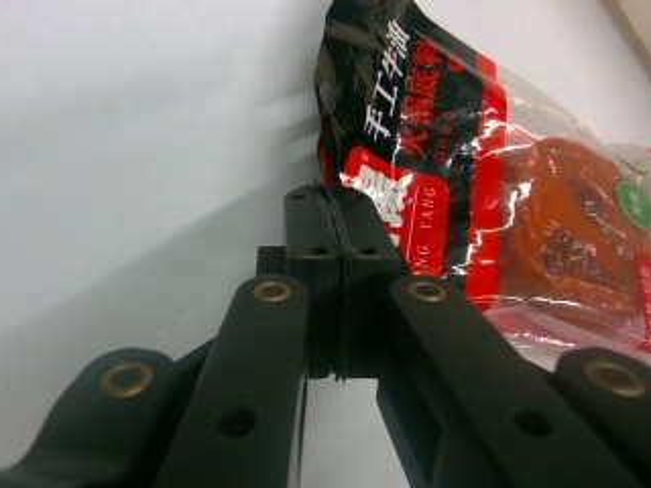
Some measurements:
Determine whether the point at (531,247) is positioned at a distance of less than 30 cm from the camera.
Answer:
yep
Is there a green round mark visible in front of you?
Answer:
Yes, there is a round green mark near the right edge of the view.
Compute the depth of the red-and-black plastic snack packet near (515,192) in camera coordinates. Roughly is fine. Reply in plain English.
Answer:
Around 13 cm.
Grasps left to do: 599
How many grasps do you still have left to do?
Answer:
I have 599 grasps left to do.
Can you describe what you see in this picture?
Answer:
A black gripper with closed jaws is at the edge of a black, red and clear plastic packet with Chinese writing and a reddish-brown block inside, against a plain whitish surface.
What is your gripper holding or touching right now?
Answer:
My gripper appears to be pinching the edge of a shiny plastic packet.
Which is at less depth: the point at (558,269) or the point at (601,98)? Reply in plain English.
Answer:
The point at (558,269), it seems.
